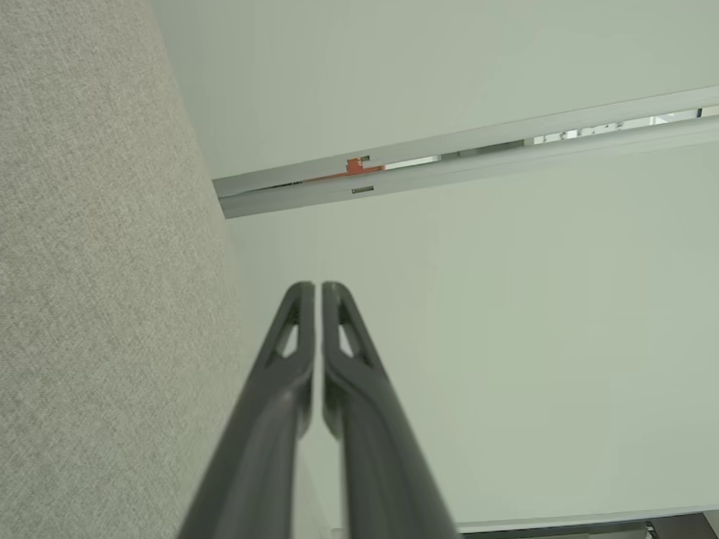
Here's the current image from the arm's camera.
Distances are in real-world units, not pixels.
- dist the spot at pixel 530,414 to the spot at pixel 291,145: 74.7 cm
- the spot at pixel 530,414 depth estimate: 103.1 cm
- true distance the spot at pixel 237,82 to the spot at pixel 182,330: 49.2 cm
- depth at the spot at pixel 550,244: 81.7 cm
